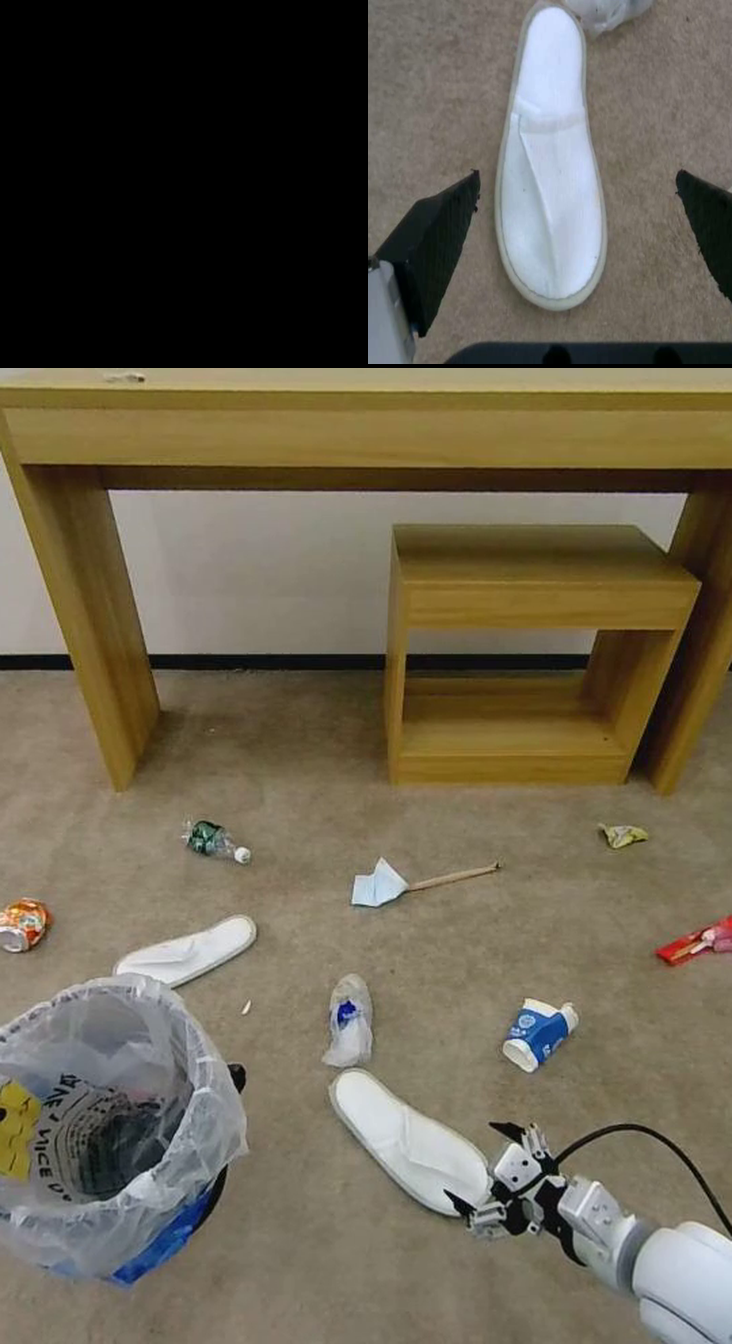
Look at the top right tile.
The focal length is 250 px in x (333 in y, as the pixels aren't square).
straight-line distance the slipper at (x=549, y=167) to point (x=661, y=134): 16.9 cm
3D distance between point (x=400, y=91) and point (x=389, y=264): 25.3 cm
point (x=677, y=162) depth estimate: 30.4 cm
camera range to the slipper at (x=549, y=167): 24.2 cm
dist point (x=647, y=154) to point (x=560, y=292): 17.4 cm
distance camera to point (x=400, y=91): 27.3 cm
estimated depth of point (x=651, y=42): 36.3 cm
